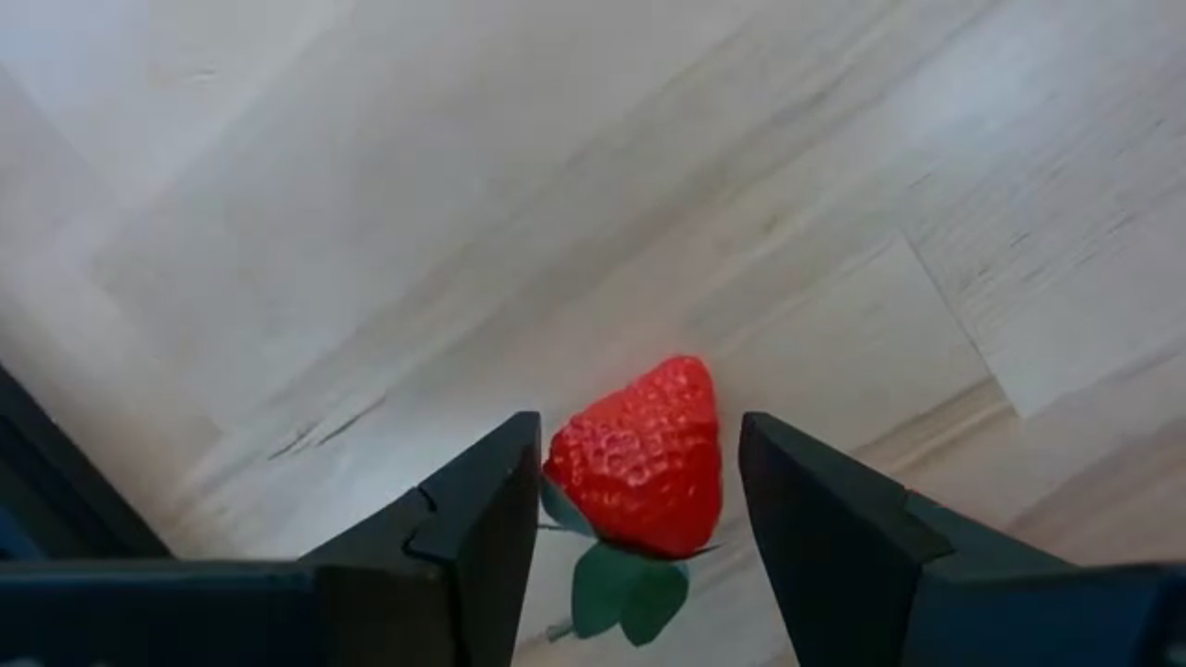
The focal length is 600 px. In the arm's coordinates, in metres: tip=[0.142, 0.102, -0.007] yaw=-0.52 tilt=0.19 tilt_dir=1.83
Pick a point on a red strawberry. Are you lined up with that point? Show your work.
Red strawberry: at (632, 464)
Going straight down, the gripper lands at: (653, 443)
Offset right in the picture ≈ -0.002 m
Offset up in the picture ≈ 0.002 m
Picture right, in the arm's axes = (cos(yaw), sin(yaw)) = (cos(-0.52), sin(-0.52)) = (0.868, -0.497)
Picture up, in the arm's axes = (-sin(yaw), cos(yaw)) = (0.497, 0.868)
Move = offset right · picture right + offset up · picture up = -0.002 · (0.868, -0.497) + 0.002 · (0.497, 0.868) = (-0.001, 0.003) m
Target = tip + move = (0.142, 0.102) + (-0.001, 0.003) = (0.141, 0.105) m
Distance to move = √((-0.001)² + 0.003²) = 0.003 m
Lined up (within 0.02 m)? 0.003 < 0.02, so yes
